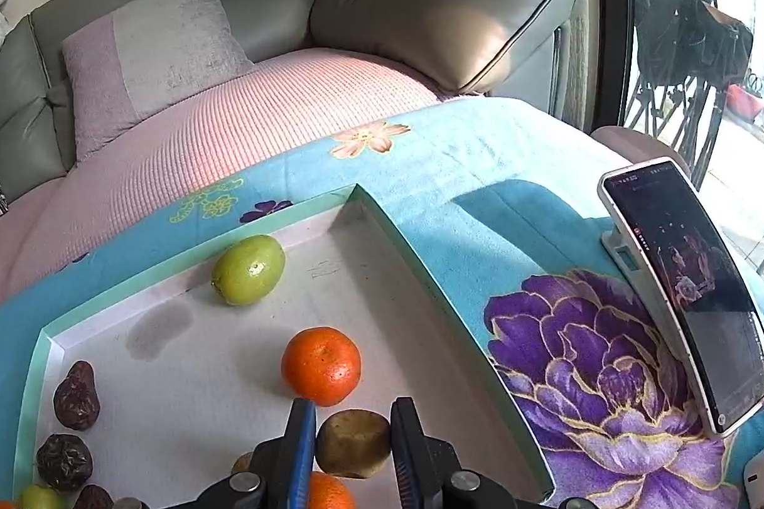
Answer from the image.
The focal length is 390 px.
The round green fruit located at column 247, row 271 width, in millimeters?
49 mm, roughly.
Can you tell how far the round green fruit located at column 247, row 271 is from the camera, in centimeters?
I'd say 22.9 cm.
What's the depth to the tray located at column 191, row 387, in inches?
Somewhere near 8.7 in.
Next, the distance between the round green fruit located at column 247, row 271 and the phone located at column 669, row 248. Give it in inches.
My estimate is 9.8 in.
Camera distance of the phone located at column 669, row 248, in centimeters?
The camera is 15.5 cm from the phone located at column 669, row 248.
